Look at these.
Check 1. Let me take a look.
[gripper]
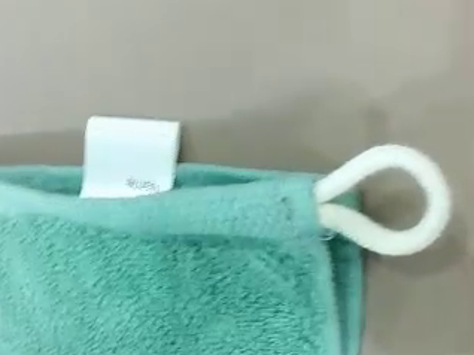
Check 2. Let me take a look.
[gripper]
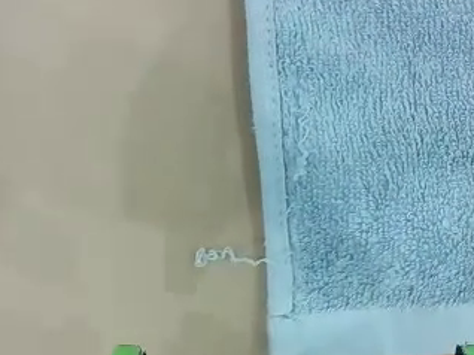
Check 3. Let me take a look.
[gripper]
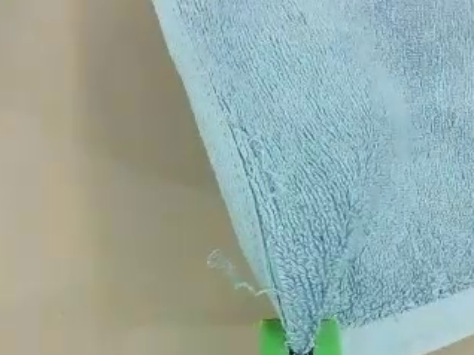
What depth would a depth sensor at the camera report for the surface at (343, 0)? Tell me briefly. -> Estimated at 19.8 centimetres.
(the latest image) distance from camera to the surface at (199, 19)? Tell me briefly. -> 19.1 centimetres, roughly.
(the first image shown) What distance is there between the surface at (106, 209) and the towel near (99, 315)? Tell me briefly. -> About 4.5 centimetres.
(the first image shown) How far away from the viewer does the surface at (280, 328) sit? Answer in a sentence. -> The surface at (280, 328) sits about 15.4 centimetres away.
